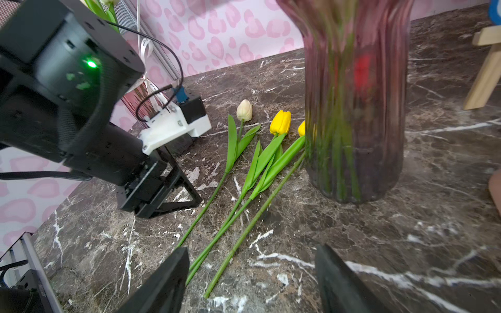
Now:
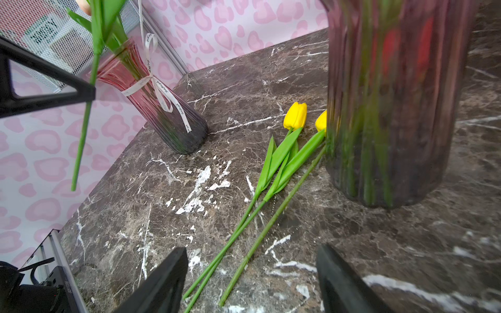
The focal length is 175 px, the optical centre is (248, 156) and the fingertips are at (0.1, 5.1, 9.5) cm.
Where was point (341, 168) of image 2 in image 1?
[317, 169]
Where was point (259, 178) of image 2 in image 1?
[245, 178]
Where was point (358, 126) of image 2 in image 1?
[330, 132]
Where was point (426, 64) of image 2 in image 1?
[374, 84]
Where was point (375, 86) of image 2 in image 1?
[340, 100]
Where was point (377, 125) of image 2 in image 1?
[345, 132]
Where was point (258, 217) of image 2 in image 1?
[243, 214]
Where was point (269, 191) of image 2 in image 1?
[255, 190]
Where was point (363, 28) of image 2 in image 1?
[328, 52]
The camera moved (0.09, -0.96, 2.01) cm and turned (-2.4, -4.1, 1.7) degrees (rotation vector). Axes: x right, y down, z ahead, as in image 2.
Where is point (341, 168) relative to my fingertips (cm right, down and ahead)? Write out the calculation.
Same point in image 1: (317, 169)
Lens distortion: small
With the camera's turn undone = (317, 169) rotated by (2.4, 4.1, -1.7) degrees = (332, 160)
Disparity in x = 332 - 341 = -9 px, too small to triangulate
Estimated depth: about 17.1 cm
Right of the camera = (x - centre x) * depth / focal length = (341 - 248) * 17.1 / 175 = 9.1 cm
Down from the camera = (y - centre y) * depth / focal length = (168 - 156) * 17.1 / 175 = 1.2 cm
Offset = (right, down, depth) - fingertips = (9.1, 1.2, 17.1) - (0.1, 5.1, 9.5) = (9.0, -3.9, 7.6) cm
Would the fingertips close on that exact spot? no
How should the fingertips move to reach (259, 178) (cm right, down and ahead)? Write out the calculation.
Same point in image 1: (245, 178)
Lens distortion: small
With the camera's turn undone = (245, 178) rotated by (2.4, 4.1, -1.7) degrees = (258, 171)
Disparity in y = 171 - 178 = -7 px, too small to triangulate
Estimated depth: about 27.9 cm
Right of the camera: about 1.7 cm
Down from the camera: about 3.2 cm
Offset = (right, down, depth) - fingertips = (1.7, 3.2, 27.9) - (0.1, 5.1, 9.5) = (1.6, -1.9, 18.4) cm
Would the fingertips close on that exact spot? no
